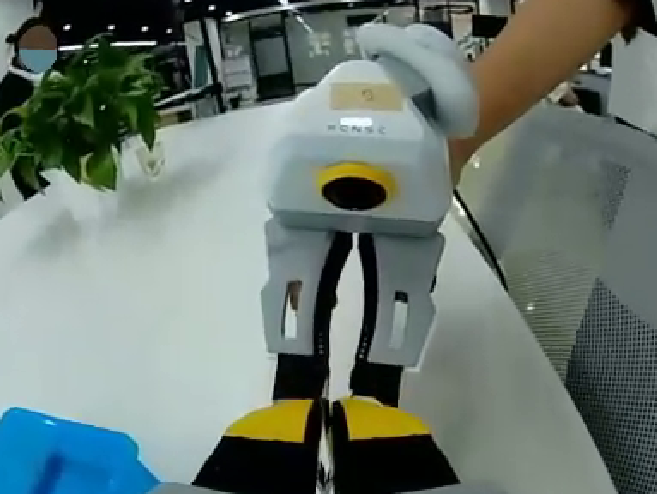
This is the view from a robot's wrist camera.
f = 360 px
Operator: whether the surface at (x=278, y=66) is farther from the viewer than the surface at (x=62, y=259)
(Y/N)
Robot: Y.
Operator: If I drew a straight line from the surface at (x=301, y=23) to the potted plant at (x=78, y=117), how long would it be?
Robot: About 543.2 centimetres.
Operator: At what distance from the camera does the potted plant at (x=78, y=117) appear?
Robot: About 43.7 centimetres.
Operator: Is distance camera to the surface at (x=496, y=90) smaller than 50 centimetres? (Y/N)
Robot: Y.
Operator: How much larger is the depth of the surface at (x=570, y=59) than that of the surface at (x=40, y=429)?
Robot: About 3.4 centimetres.
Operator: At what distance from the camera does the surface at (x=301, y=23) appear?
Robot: About 479.8 centimetres.
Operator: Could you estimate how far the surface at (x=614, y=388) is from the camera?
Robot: About 18.1 centimetres.
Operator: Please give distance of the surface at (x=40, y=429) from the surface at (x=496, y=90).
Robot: About 37.6 centimetres.
